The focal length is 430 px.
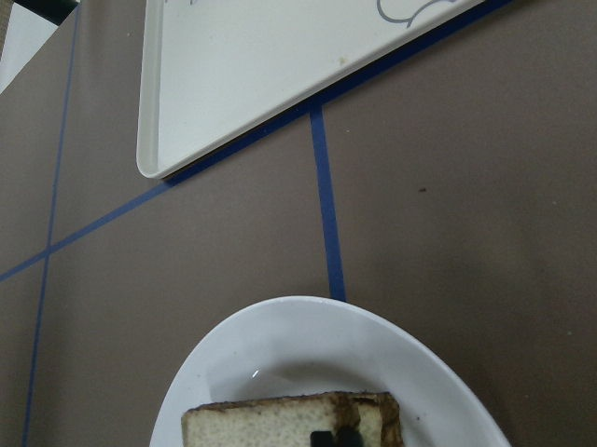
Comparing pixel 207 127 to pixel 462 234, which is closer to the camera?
pixel 462 234

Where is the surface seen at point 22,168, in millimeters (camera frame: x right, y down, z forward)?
(-417, -82, 649)

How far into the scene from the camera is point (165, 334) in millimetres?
341

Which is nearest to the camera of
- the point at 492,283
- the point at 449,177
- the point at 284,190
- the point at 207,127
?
the point at 492,283

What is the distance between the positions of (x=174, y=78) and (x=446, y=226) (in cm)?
31.7

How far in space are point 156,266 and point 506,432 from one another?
0.944ft

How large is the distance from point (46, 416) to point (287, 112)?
38.6cm

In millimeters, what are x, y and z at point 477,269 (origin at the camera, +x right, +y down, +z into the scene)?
(84, 23, 205)

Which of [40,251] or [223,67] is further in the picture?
[40,251]

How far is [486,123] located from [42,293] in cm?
50.4

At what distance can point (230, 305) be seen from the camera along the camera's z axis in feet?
0.995

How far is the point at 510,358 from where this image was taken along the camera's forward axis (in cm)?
18.7

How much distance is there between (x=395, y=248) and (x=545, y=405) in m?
0.097

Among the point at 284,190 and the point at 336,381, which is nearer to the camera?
the point at 336,381

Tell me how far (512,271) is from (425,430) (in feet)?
0.261

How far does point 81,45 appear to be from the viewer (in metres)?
0.614

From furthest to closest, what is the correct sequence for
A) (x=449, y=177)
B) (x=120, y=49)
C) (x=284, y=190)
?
1. (x=120, y=49)
2. (x=284, y=190)
3. (x=449, y=177)

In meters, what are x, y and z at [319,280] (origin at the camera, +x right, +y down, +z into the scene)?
(0.012, 0.036, 0.261)

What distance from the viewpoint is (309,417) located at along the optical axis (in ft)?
0.524

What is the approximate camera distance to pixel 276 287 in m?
0.281

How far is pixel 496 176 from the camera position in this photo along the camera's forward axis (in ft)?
0.687

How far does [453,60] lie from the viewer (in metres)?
0.239

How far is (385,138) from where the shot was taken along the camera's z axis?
0.835ft
